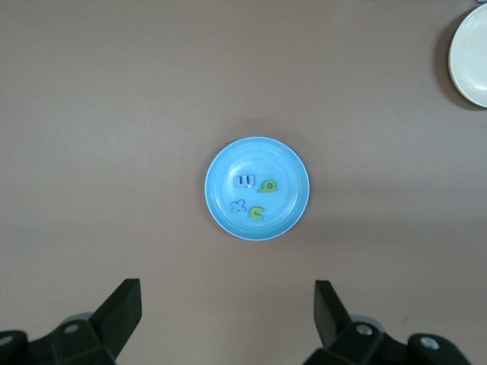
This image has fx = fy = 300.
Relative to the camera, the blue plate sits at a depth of 58 cm.
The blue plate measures 20 cm across.
